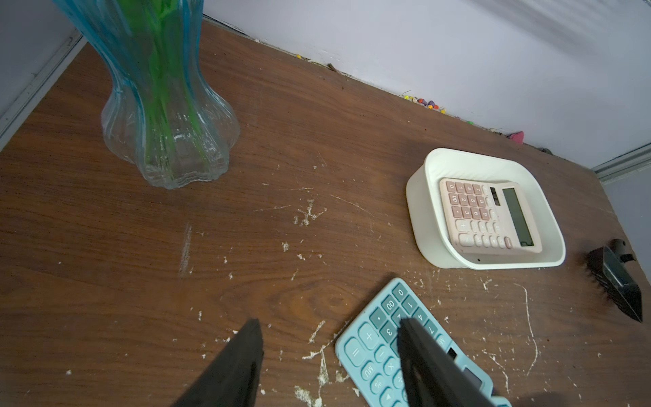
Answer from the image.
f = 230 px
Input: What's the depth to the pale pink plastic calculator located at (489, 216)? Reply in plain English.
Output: The range from the camera to the pale pink plastic calculator located at (489, 216) is 0.368m.
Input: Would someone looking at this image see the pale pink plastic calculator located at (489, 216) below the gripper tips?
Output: No.
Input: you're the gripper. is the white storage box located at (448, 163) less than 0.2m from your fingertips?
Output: no
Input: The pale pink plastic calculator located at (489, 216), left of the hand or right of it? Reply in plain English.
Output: The pale pink plastic calculator located at (489, 216) lies to the gripper's right.
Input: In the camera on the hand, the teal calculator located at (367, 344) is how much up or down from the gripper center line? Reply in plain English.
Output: Relative to where the jaws point in the wrist view, the teal calculator located at (367, 344) is 0.150m down.
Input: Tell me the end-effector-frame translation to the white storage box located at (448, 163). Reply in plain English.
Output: The hand-frame displacement from the fingertips to the white storage box located at (448, 163) is 0.190m right, 0.025m down and 0.283m forward.
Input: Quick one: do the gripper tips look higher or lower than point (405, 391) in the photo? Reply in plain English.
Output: In the photo, the gripper tips appear higher than point (405, 391).
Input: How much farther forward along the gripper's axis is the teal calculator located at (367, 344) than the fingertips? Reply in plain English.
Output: Along the tool axis, the teal calculator located at (367, 344) sits beyond the tool tip by 0.091m.
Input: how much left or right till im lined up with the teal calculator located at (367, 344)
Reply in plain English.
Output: Relative to the jaws, the side-to-side position of the teal calculator located at (367, 344) is 0.042m right.
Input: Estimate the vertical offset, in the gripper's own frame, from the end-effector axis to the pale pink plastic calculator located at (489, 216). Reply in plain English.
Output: The gripper's vertical error to the pale pink plastic calculator located at (489, 216), expressed in its own frame, is 0.100m down.
